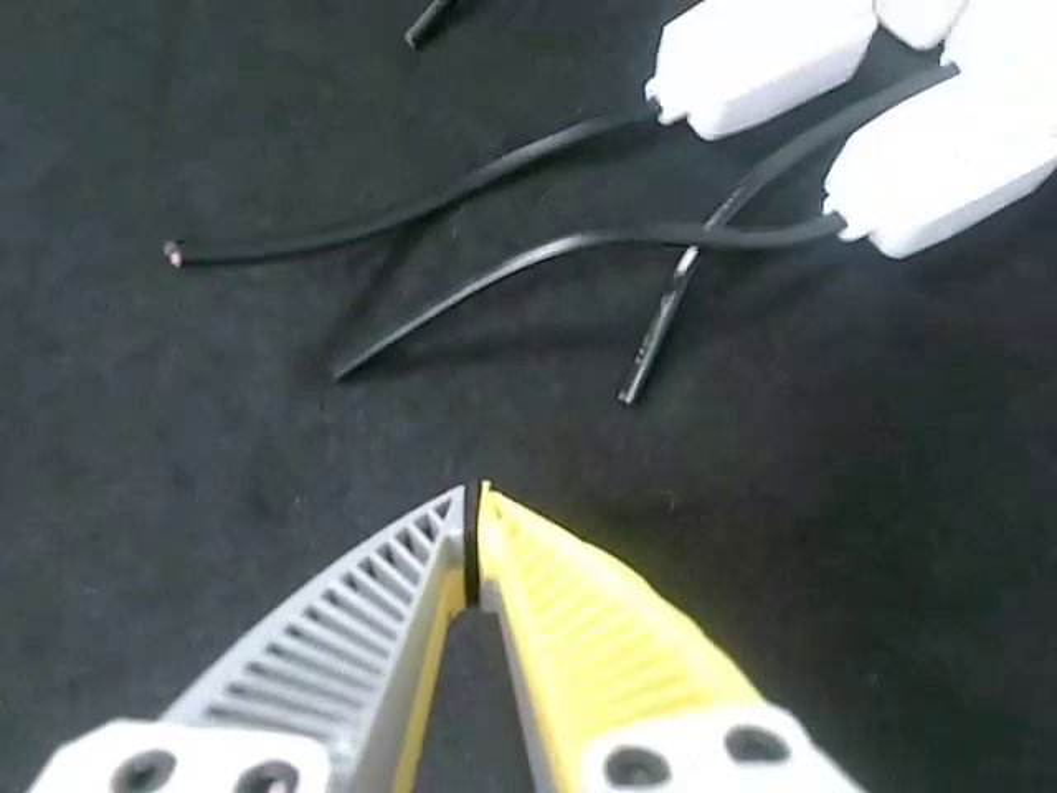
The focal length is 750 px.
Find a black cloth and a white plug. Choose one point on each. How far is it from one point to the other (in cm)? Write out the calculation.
Black cloth: at (828, 478), depth ≈ 16.2 cm
White plug: at (739, 61), depth ≈ 18.0 cm
Offset in the image plane ≈ 9.8 cm
Depth offset = 18.0 − 16.2 = 1.8 cm
Total distance = √(offset in the image plane² + depth offset²) = √(9.8² + 1.8²) = 10.0 cm
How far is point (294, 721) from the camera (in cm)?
8.2
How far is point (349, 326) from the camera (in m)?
0.18
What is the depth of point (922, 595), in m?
0.15
